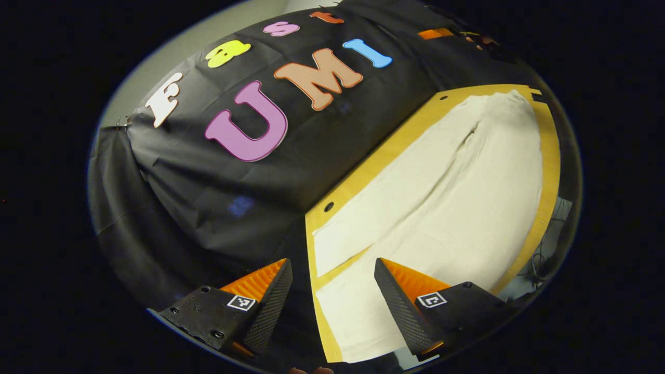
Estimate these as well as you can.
pixel column 318, row 78 z distance from camera: 53.9 centimeters
closer to viewer pixel column 377, row 293 vs pixel column 386, row 181: pixel column 377, row 293
pixel column 390, row 197 camera distance: 42.4 centimeters
depth of pixel column 240, row 135: 52.9 centimeters
pixel column 303, row 121 z distance from camera: 59.0 centimeters
depth reading for pixel column 249, row 81: 46.4 centimeters
direct distance pixel column 249, row 81–pixel column 318, row 78: 28.5 centimeters
